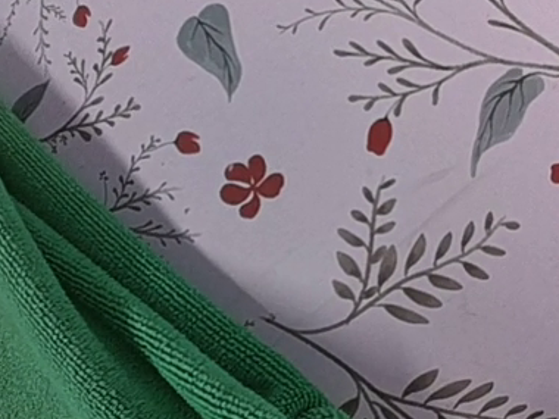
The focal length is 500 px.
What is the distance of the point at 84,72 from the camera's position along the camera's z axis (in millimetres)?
157

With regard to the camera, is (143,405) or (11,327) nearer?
(143,405)

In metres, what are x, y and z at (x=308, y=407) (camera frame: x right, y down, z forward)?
(0.006, 0.048, 0.115)

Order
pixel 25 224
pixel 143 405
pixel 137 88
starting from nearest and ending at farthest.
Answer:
pixel 143 405, pixel 25 224, pixel 137 88

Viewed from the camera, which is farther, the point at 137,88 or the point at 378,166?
the point at 137,88

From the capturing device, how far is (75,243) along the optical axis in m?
0.13

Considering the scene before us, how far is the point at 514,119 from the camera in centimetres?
11.8

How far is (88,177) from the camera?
0.491 feet

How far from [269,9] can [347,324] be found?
92 mm

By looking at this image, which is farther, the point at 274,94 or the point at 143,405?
the point at 274,94

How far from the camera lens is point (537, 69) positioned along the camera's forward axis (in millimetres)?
118

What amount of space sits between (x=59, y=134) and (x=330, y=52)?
0.09m

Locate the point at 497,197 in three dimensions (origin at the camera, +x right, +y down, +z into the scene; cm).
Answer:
(5.4, -0.3, 11.7)

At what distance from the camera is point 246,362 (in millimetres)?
120

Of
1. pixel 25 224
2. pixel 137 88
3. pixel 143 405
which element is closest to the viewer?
pixel 143 405

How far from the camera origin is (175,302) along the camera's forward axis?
12.6cm

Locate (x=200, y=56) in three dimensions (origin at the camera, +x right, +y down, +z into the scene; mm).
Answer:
(-24, -45, 145)

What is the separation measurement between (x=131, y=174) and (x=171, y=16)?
0.169 feet

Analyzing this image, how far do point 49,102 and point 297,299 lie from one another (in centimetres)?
10.8

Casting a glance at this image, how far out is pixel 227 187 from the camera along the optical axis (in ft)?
0.45

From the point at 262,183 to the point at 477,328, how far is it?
0.07m

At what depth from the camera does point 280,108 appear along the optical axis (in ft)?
0.45

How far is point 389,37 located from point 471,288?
0.232 feet
